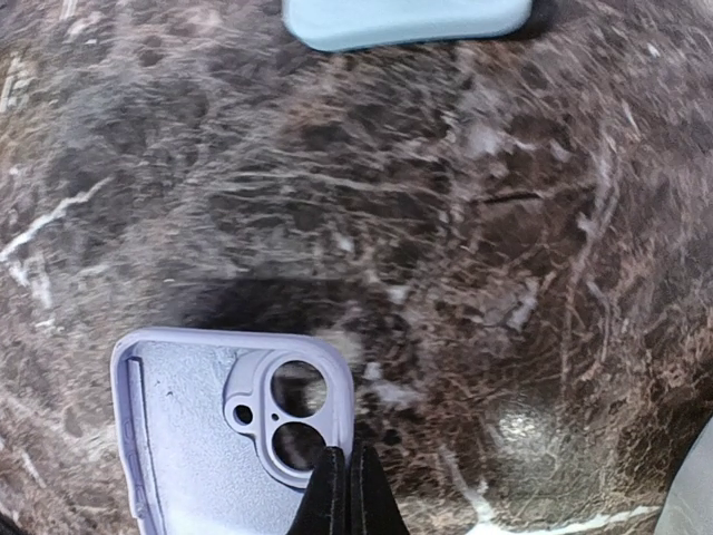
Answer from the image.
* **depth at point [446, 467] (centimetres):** 10.8
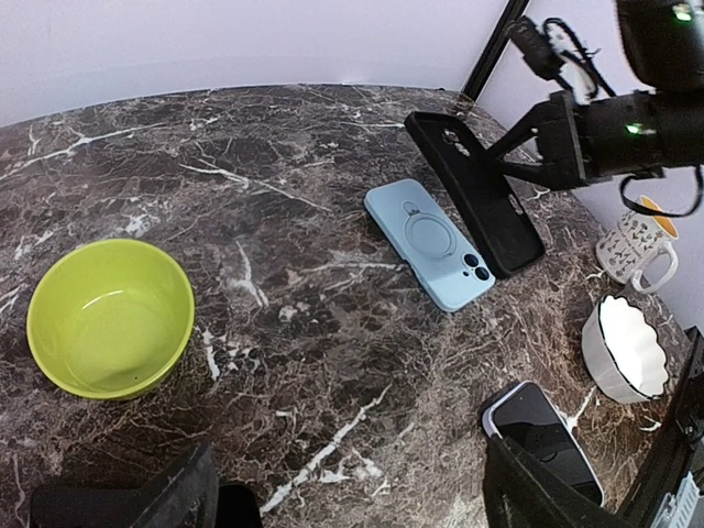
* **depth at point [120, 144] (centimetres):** 36.1
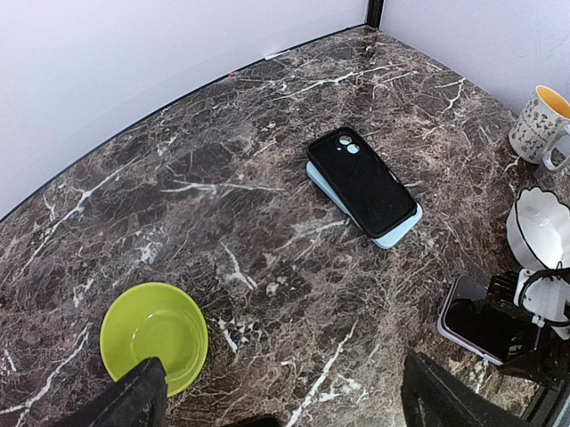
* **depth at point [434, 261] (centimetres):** 33.5
